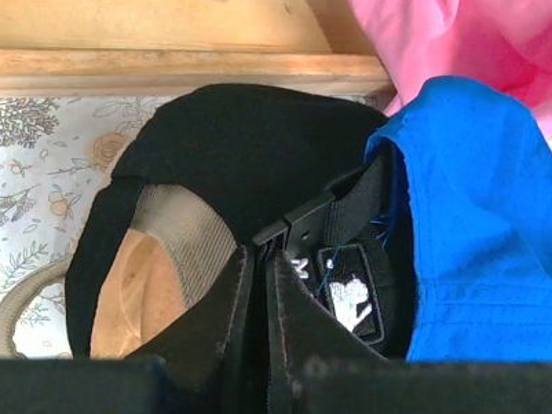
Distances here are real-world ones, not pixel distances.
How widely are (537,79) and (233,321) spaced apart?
1.338 feet

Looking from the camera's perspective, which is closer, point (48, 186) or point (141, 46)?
point (48, 186)

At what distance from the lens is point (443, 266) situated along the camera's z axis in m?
0.16

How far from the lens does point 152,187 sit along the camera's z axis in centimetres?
17.0

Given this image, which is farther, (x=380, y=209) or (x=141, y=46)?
(x=141, y=46)

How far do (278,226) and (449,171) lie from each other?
60 millimetres

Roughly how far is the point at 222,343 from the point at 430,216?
9.4 cm

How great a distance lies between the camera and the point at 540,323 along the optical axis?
174 millimetres

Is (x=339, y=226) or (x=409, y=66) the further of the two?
(x=409, y=66)

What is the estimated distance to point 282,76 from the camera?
37.3cm

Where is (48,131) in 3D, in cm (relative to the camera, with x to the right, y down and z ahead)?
(-15.2, -5.1, 35.4)

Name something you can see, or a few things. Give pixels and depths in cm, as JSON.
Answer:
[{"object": "black cap", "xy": [227, 150], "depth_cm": 17.6}, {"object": "tan cap", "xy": [179, 240], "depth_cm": 15.7}]

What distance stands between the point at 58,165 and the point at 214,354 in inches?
12.32

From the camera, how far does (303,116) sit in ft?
0.62

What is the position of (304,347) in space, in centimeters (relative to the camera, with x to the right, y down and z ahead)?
(0.4, 2.1, 8.0)

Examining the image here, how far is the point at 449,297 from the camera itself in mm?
158

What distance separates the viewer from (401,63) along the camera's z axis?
394 millimetres

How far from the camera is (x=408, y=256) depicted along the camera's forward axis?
0.16 meters
